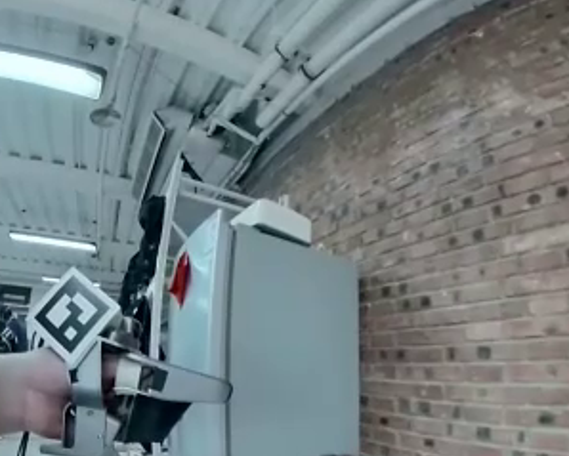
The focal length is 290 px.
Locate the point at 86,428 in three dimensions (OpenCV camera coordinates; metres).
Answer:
(-0.178, 0.152, 0.187)

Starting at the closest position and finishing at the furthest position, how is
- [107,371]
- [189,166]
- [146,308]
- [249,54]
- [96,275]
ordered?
[107,371], [146,308], [249,54], [189,166], [96,275]

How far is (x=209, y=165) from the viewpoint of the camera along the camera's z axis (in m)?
2.25

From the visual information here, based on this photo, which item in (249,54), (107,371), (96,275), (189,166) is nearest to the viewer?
(107,371)

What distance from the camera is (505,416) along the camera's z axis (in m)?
0.49

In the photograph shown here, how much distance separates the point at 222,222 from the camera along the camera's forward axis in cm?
78.7

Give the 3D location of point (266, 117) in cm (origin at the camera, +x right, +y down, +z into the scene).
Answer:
(-11.5, -65.3, 175.7)

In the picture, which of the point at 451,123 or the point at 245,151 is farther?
the point at 245,151

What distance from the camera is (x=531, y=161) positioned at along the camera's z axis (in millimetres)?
664

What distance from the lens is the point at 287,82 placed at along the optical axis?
1.62 m

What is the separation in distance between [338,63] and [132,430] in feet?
5.11

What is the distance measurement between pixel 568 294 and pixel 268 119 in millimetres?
1683

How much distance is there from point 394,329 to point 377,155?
0.75 meters

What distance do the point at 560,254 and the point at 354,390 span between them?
76.7cm

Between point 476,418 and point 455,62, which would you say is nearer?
point 476,418

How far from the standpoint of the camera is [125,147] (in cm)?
256.2

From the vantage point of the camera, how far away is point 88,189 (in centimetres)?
313.0

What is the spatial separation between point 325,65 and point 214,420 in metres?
1.54

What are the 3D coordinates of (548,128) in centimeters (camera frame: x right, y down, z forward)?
(72.7, -34.7, 64.1)

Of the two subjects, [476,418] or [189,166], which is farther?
[189,166]

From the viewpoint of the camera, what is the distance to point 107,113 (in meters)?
1.69

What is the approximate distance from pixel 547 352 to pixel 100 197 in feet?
12.72

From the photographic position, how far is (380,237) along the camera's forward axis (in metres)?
1.08
